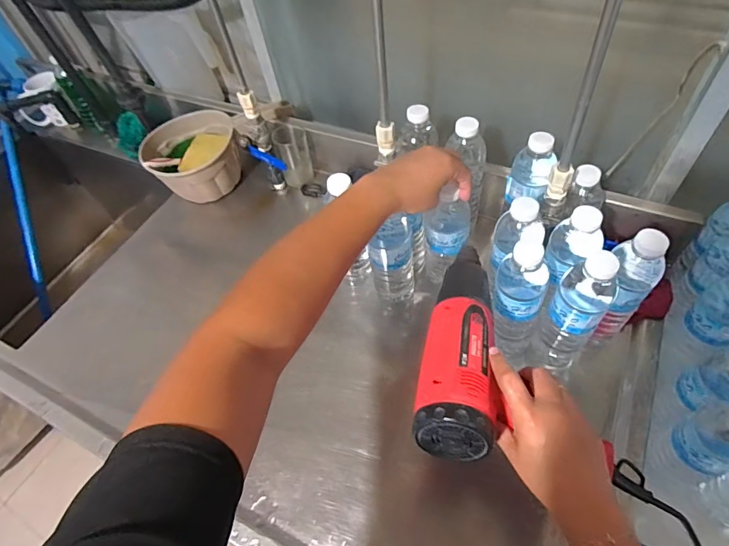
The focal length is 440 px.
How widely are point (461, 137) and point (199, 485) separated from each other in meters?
0.520

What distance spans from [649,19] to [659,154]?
0.235 m

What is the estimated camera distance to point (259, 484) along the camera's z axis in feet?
1.826

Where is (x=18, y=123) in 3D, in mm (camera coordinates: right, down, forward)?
(-802, -347, 1031)

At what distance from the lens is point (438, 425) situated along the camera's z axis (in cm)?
36.7

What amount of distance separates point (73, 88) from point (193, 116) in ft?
0.990

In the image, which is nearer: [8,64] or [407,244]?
[407,244]

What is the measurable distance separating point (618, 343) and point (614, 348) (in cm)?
1.0

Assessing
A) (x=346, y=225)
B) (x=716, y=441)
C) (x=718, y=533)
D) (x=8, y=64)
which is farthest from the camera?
(x=8, y=64)

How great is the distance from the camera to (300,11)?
763 millimetres

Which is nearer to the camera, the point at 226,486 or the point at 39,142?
the point at 226,486

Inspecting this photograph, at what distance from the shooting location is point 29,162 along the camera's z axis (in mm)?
1060

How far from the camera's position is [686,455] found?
0.441 m

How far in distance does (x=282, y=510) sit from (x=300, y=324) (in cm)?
31.8

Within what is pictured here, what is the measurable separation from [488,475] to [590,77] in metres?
0.454

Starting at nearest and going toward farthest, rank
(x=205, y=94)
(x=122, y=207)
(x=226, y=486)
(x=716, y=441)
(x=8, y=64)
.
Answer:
(x=226, y=486) → (x=716, y=441) → (x=205, y=94) → (x=8, y=64) → (x=122, y=207)

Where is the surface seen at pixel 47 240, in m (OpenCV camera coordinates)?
(-0.844, -0.087, 1.184)

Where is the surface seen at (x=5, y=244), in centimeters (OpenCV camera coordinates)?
(-90.0, -7.2, 111.5)

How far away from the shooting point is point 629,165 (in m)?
0.670

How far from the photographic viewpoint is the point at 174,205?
0.856 metres

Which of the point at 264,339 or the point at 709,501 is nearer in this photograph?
the point at 264,339

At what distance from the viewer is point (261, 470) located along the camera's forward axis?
1.860 feet

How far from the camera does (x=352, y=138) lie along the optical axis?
81.7 centimetres
